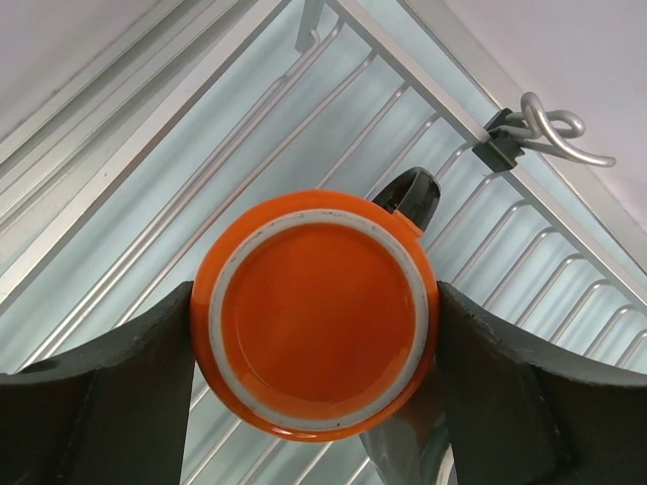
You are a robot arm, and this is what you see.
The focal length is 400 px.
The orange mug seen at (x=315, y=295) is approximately 7.7 centimetres in width.
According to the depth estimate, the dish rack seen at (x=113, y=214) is 23.1 centimetres from the camera.
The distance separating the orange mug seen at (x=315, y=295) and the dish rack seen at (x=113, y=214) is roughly 16.5 centimetres.
